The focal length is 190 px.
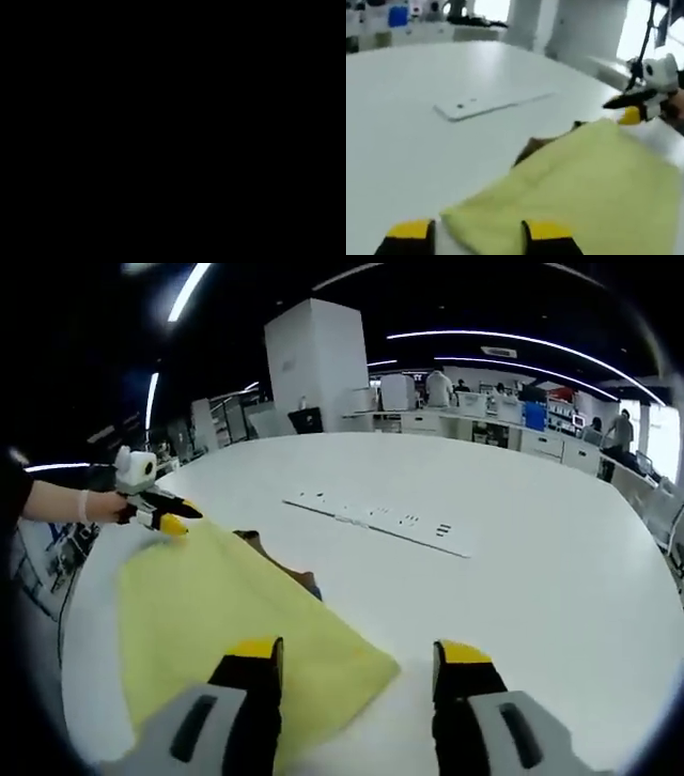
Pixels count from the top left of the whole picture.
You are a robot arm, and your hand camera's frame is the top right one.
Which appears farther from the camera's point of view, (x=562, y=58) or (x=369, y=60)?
(x=562, y=58)

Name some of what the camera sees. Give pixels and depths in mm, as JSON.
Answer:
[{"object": "yellow garment", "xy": [586, 199], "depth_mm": 180}]

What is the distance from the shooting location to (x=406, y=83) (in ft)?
1.065

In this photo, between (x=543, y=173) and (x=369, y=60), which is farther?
(x=369, y=60)

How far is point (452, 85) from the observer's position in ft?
1.149

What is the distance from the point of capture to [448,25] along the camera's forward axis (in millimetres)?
2044

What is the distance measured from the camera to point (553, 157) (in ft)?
0.724

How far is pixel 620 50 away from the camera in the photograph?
12.150ft

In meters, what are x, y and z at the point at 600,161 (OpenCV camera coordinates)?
(0.120, 0.044, 0.243)

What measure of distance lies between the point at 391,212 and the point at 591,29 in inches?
194.64

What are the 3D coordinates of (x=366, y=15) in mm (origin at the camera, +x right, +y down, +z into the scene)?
(-1465, -1256, 1299)

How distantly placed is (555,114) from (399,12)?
2217 mm

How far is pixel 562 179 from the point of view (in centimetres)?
19.6

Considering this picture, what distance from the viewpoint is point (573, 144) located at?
259 millimetres

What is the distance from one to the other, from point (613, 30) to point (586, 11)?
804 mm

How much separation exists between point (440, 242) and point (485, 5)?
5.777 m

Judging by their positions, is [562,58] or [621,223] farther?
[562,58]

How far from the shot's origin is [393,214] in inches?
4.56
